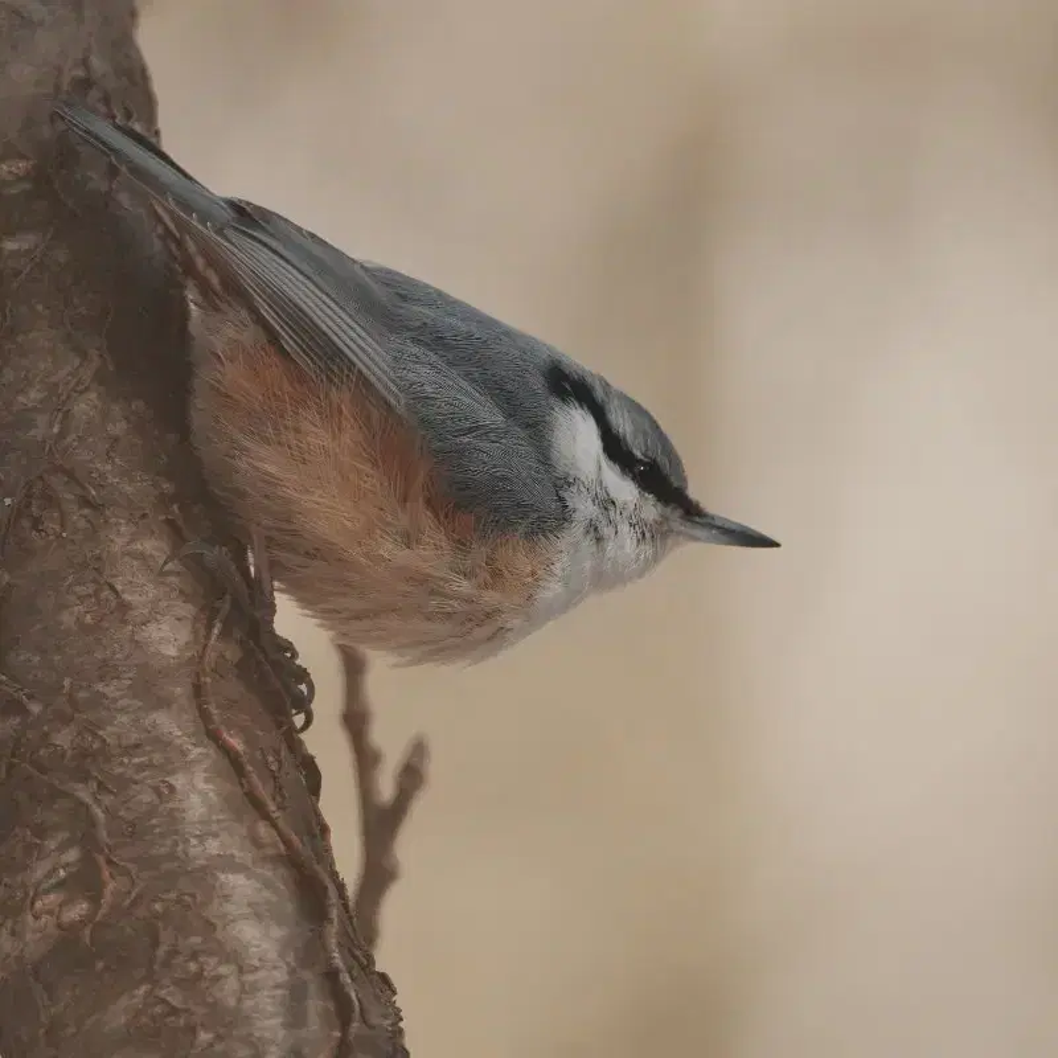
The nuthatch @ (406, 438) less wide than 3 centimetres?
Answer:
No
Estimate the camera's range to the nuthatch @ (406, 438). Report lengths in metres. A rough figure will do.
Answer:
The depth is 0.28 metres.
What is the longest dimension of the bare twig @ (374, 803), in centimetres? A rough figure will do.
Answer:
That's around 5 centimetres.
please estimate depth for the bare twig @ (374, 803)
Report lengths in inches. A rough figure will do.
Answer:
That's 12 inches.
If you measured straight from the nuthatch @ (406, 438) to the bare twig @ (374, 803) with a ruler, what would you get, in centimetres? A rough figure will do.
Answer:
Roughly 7 centimetres in a straight line.
